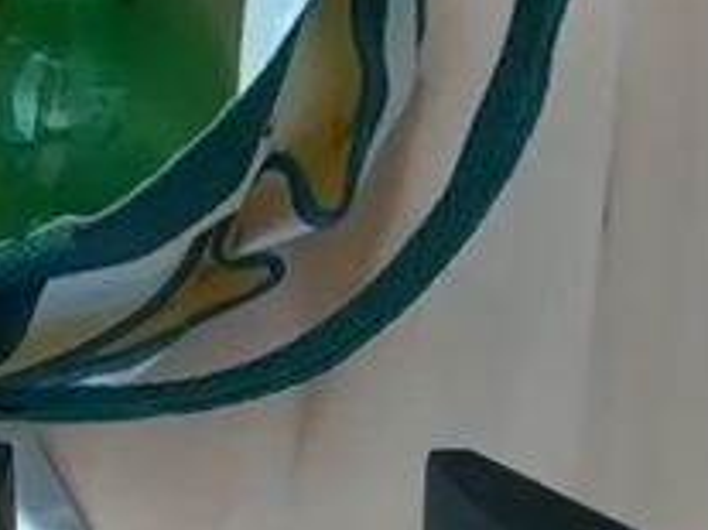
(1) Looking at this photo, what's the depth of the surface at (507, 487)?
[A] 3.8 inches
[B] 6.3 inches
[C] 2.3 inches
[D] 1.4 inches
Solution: A
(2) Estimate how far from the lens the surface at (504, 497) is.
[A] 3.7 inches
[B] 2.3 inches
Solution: A
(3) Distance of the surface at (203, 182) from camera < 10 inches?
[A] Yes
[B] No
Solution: A
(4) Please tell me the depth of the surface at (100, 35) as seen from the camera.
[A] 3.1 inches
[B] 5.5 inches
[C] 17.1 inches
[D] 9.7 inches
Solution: D
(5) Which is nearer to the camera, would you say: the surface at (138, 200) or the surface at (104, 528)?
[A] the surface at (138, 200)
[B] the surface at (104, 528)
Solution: A
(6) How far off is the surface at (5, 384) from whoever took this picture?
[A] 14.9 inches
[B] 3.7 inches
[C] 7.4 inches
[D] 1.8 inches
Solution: C
